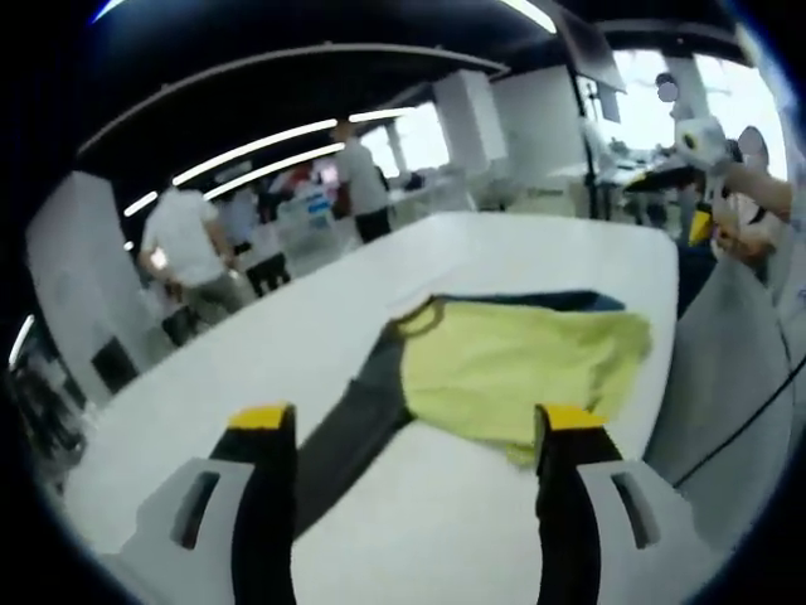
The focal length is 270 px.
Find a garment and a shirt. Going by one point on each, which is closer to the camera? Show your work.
Garment: pixel (373, 226), depth ~ 221.4 cm
Shirt: pixel (357, 169), depth ~ 195.8 cm
Compare the depths: 195.8 < 221.4
Closer: shirt
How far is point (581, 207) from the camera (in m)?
1.963
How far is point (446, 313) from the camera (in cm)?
53.7
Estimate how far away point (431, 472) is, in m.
0.257
